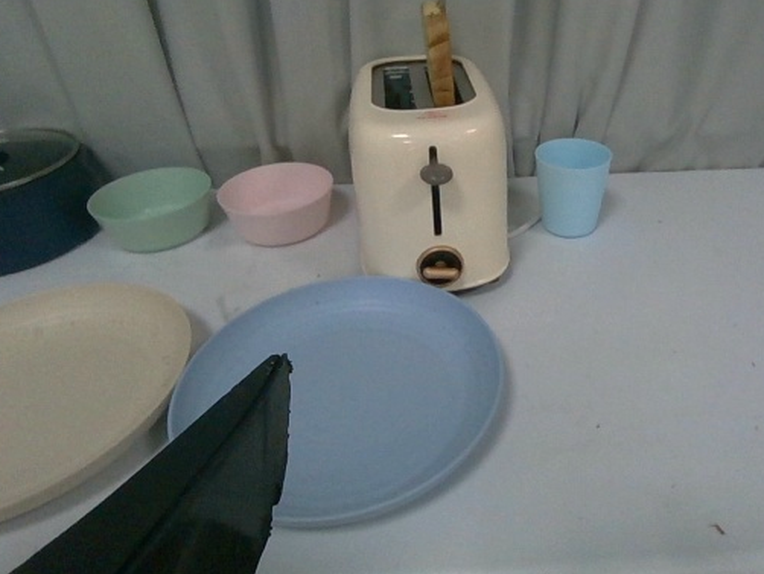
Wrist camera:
The way the blue plate at (397,367) must go, vertically in the frame, to land at the cream toaster is up.
Horizontal side of the cream toaster where the fingertips appear: right
The correct sideways move for the gripper to avoid the blue plate at (397,367) is to the right.
